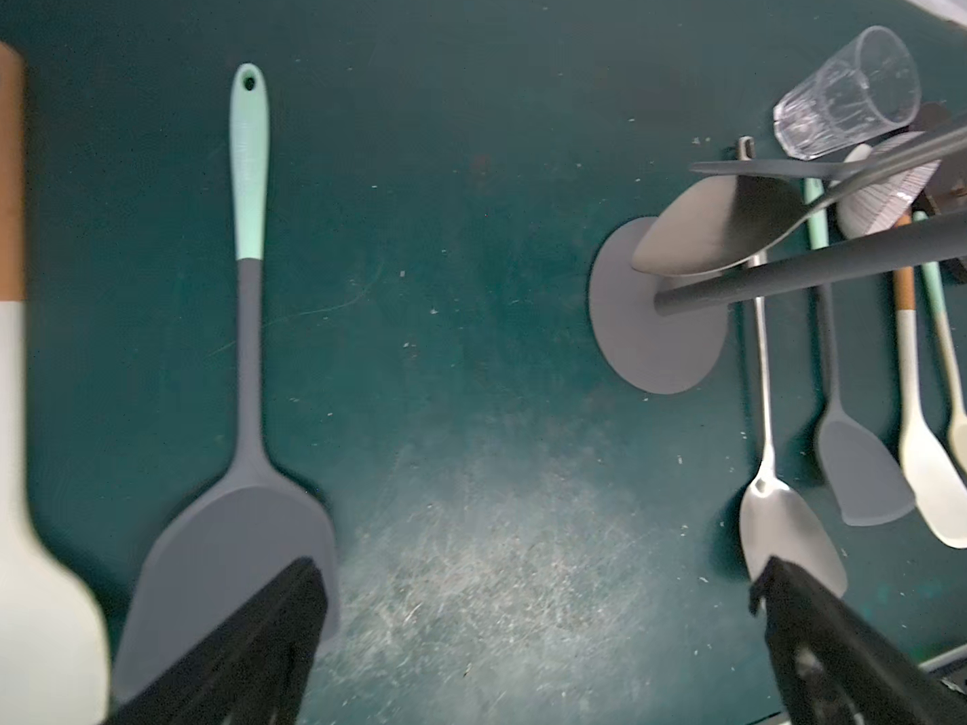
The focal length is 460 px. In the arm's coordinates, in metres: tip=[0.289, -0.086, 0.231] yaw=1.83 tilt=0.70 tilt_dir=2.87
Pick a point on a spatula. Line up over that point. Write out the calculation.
Spatula: at (254, 522)
Where the gripper would land: (410, 453)
Gap right in the image: about -0.085 m
Gap up in the image: about -0.031 m
Image right, in the arm's axes = (cos(yaw), sin(yaw)) = (cos(1.83), sin(1.83)) = (-0.256, 0.967)
Image up, in the arm's axes = (-sin(yaw), cos(yaw)) = (-0.967, -0.256)
Move = gap right * image right + gap up * image up = -0.085 * (-0.256, 0.967) + (-0.031) * (-0.967, -0.256) = (0.052, -0.074) m
Target = tip + move = (0.289, -0.086) + (0.052, -0.074) = (0.341, -0.160) m
Length of the move = sqrt(0.052^2 + (-0.074)^2) = 0.090 m
Lined up before the move (within 0.02 m)? 0.090 >= 0.02, so no
